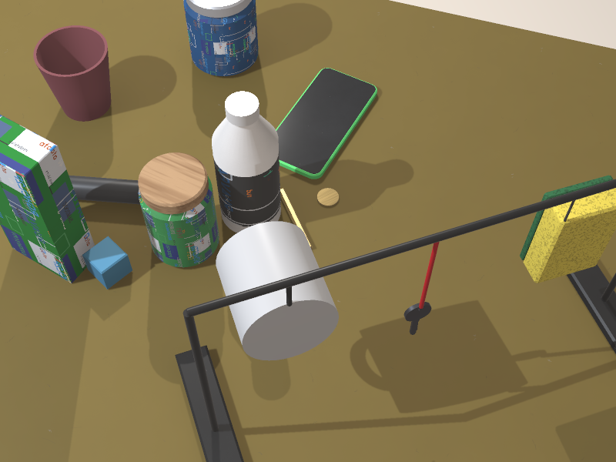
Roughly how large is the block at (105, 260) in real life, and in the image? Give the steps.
Physical size ≈ 4.0 cm
Endpoints: (95, 246), (120, 279)
Size in the image = √((120 − 95)² + (279 − 246)²) = 41 px
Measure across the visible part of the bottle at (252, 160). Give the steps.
Physical size ≈ 6.1 cm
Endpoints: (214, 165), (279, 157)
Size in the image = √((279 − 214)² + (165 − 157)²) = 65 px
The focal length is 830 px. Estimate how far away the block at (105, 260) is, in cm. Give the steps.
Depth = focal length × physical size ÷ size in the image = 830 × 4.0 ÷ 41 = 81.0 cm
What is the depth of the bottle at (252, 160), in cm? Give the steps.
Depth = focal length × physical size ÷ size in the image = 830 × 6.1 ÷ 65 = 77.9 cm
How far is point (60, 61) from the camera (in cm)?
91.7
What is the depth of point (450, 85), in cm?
96.3
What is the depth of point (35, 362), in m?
0.762
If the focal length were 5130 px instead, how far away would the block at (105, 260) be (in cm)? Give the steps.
Depth = focal length × physical size ÷ size in the image = 5130 × 4.0 ÷ 41 = 500.5 cm
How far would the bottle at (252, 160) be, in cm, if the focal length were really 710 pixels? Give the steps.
Depth = focal length × physical size ÷ size in the image = 710 × 6.1 ÷ 65 = 66.6 cm
